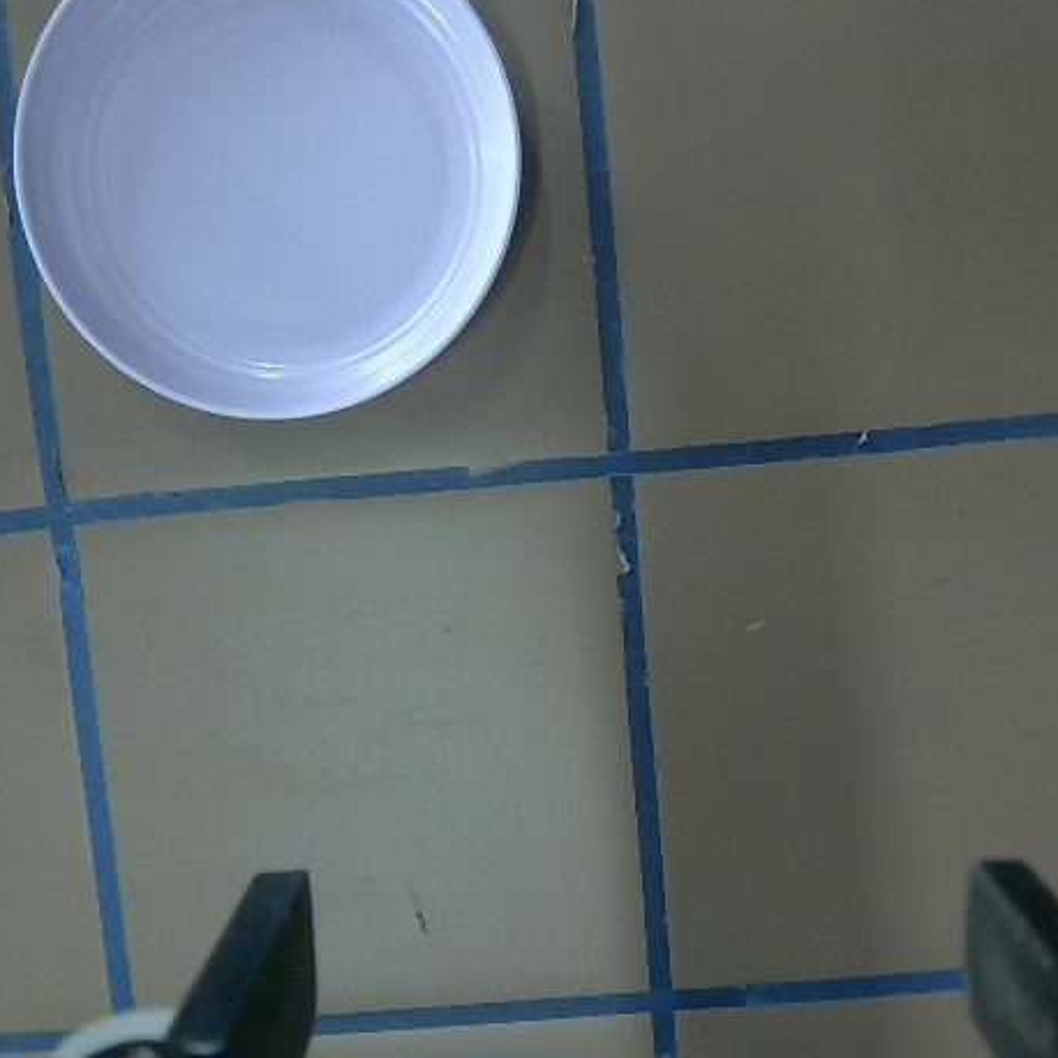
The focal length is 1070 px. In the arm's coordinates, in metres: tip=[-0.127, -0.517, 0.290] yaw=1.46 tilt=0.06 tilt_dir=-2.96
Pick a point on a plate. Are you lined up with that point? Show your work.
Plate: pixel (269, 155)
Spot straight below the gripper: (597, 604)
Gap right in the picture ≈ -0.132 m
Gap up in the picture ≈ 0.191 m
Picture right, in the arm's axes = (cos(yaw), sin(yaw)) = (cos(1.46), sin(1.46)) = (0.111, 0.994)
Picture up, in the arm's axes = (-sin(yaw), cos(yaw)) = (-0.994, 0.111)
Move = gap right × picture right + gap up × picture up = -0.132 × (0.111, 0.994) + 0.191 × (-0.994, 0.111) = (-0.205, -0.110) m
Target = tip + move = (-0.127, -0.517) + (-0.205, -0.110) = (-0.332, -0.627) m
Distance to move = √((-0.205)² + (-0.110)²) = 0.233 m
Lined up (within 0.02 m)? 0.233 ≥ 0.02, so no
